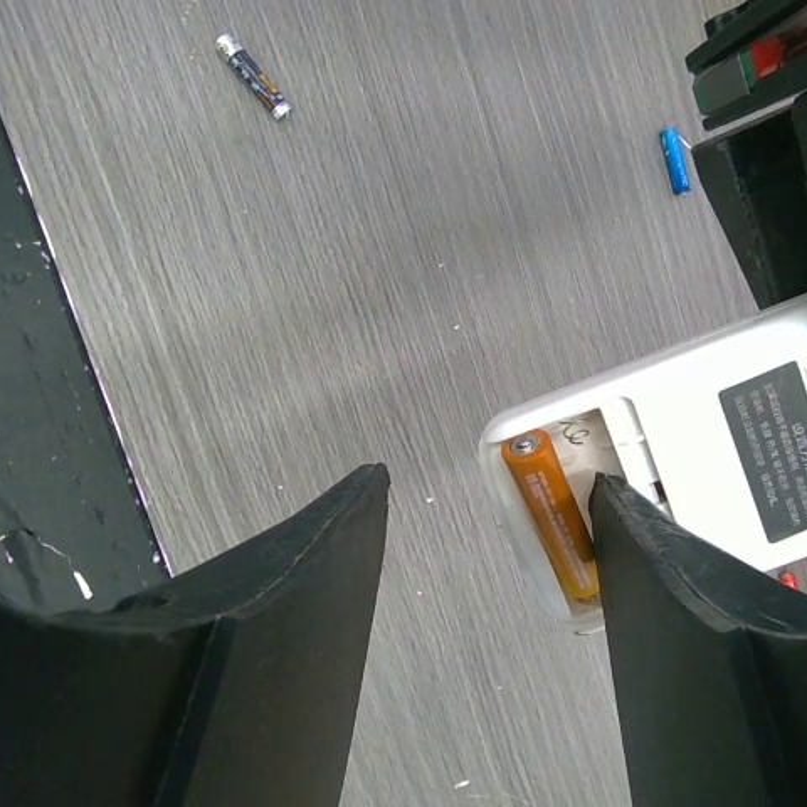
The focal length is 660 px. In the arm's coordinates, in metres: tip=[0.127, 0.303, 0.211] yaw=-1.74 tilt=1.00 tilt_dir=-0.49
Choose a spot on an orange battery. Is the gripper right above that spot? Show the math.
Orange battery: at (528, 454)
Spot straight below the gripper: (487, 482)
Error right in the image ≈ 0.002 m
Error up in the image ≈ 0.006 m
Image right, in the arm's axes = (cos(yaw), sin(yaw)) = (cos(-1.74), sin(-1.74)) = (-0.168, -0.986)
Image up, in the arm's axes = (-sin(yaw), cos(yaw)) = (0.986, -0.168)
Move = error right × image right + error up × image up = 0.002 × (-0.168, -0.986) + 0.006 × (0.986, -0.168) = (0.006, -0.003) m
Target = tip + move = (0.127, 0.303) + (0.006, -0.003) = (0.133, 0.300) m
Length of the move = √(0.006² + (-0.003)²) = 0.007 m
Lined up (within 0.02 m)? 0.007 < 0.02, so yes
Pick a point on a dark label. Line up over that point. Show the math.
Dark label: at (769, 407)
Spot straight below the gripper: (487, 482)
Error right in the image ≈ 0.043 m
Error up in the image ≈ 0.016 m
Image right, in the arm's axes = (cos(yaw), sin(yaw)) = (cos(-1.74), sin(-1.74)) = (-0.168, -0.986)
Image up, in the arm's axes = (-sin(yaw), cos(yaw)) = (0.986, -0.168)
Move = error right × image right + error up × image up = 0.043 × (-0.168, -0.986) + 0.016 × (0.986, -0.168) = (0.009, -0.045) m
Target = tip + move = (0.127, 0.303) + (0.009, -0.045) = (0.136, 0.258) m
Length of the move = √(0.009² + (-0.045)²) = 0.046 m
Lined up to begin with (within 0.02 m)? 0.046 ≥ 0.02, so no
